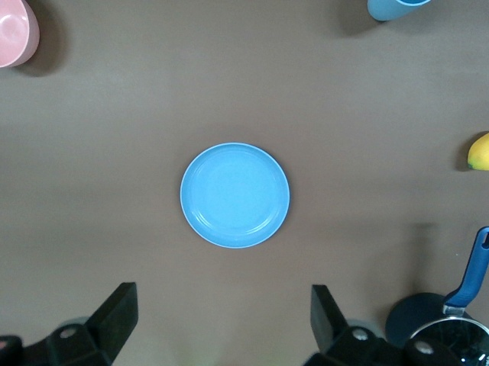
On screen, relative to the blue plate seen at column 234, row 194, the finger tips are lower.
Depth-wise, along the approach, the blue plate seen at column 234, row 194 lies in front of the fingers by 39.4 cm.
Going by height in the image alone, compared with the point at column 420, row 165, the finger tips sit lower.
